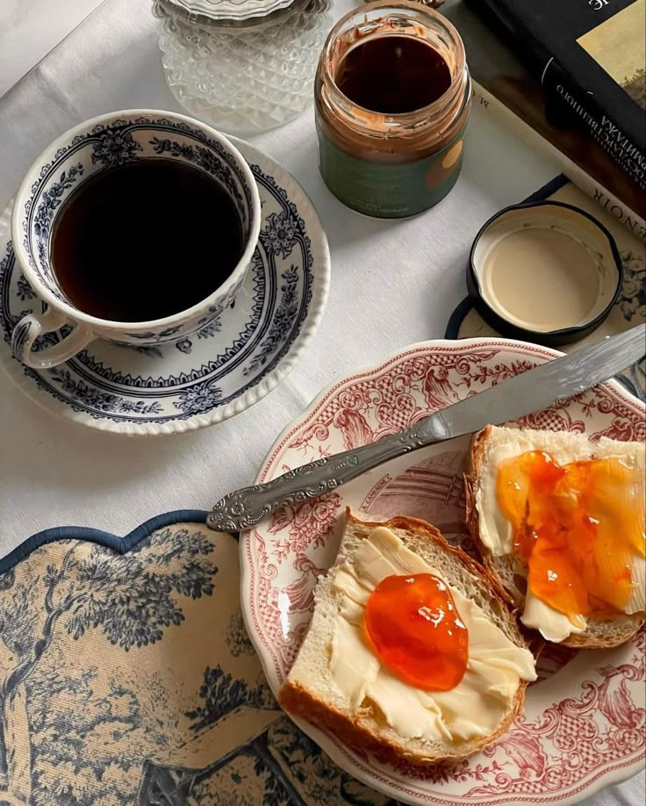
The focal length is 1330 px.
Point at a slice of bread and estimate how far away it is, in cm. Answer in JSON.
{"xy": [368, 717], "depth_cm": 50.4}
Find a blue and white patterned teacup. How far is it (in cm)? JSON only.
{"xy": [76, 170], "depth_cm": 54.7}
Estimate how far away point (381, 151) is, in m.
0.555
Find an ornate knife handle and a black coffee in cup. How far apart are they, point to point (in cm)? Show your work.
Ornate knife handle: pixel (320, 476), depth ≈ 53.8 cm
Black coffee in cup: pixel (145, 241), depth ≈ 56.3 cm
Offset in the image plane ≈ 12.3 cm
Depth offset = 56.3 - 53.8 = 2.5 cm
Total distance = sqrt(offset in the image plane^2 + depth offset^2) = sqrt(12.3^2 + 2.5^2) = 12.6 cm
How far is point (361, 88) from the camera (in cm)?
56.7
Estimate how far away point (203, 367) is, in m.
0.565
